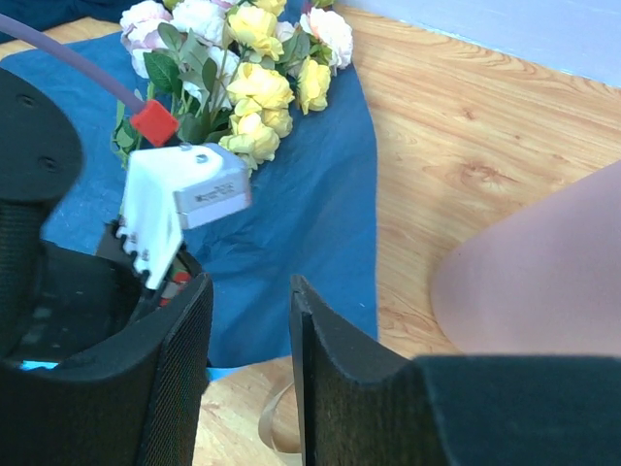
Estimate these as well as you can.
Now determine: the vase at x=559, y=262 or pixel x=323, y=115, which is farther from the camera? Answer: pixel x=323, y=115
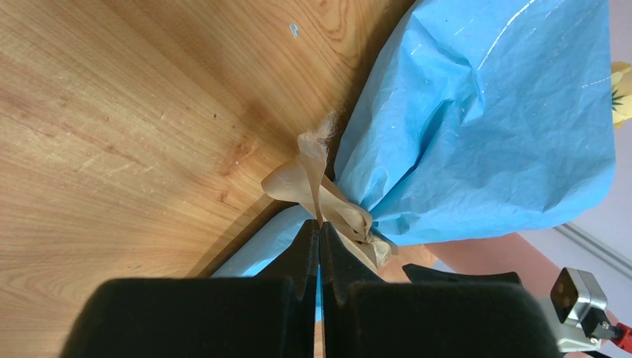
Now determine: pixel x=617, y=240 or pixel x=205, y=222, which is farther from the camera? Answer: pixel x=617, y=240
